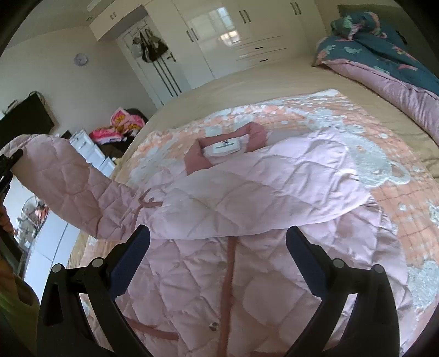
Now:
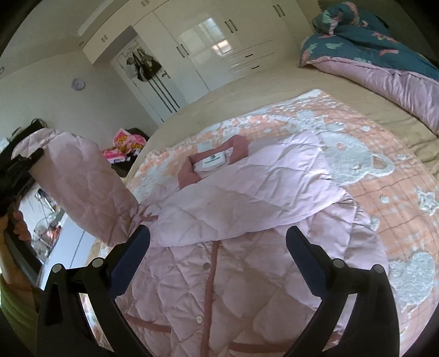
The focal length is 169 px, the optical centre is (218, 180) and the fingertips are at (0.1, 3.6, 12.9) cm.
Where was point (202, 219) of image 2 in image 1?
[217, 210]
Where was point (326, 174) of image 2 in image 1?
[354, 175]
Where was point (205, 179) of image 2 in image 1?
[219, 165]
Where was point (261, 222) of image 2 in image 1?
[289, 219]
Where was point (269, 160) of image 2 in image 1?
[295, 152]
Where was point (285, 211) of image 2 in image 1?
[316, 209]
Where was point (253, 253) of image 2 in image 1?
[278, 253]
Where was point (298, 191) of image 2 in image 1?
[329, 189]
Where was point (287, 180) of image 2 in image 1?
[317, 176]
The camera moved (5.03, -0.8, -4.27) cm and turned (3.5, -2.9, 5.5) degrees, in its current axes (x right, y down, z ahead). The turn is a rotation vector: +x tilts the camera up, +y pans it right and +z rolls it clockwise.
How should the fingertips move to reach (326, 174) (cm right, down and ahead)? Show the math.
In image 1: (354, 175)
Lens distortion: too large to triangulate
Depth by eye ≈ 23.8 cm
Right of the camera ≈ 18.0 cm
Down from the camera ≈ -1.0 cm
From the fingertips = (right, down, depth) - fingertips = (18.0, -1.0, 23.8) - (0.1, 3.6, 12.9) = (17.9, -4.6, 10.9) cm
Between the fingers? no
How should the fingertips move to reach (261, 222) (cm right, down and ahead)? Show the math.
In image 1: (289, 219)
Lens distortion: too large to triangulate
Depth by eye ≈ 25.0 cm
Right of the camera ≈ 6.7 cm
Down from the camera ≈ 6.5 cm
From the fingertips = (right, down, depth) - fingertips = (6.7, 6.5, 25.0) - (0.1, 3.6, 12.9) = (6.6, 2.9, 12.1) cm
Between the fingers? no
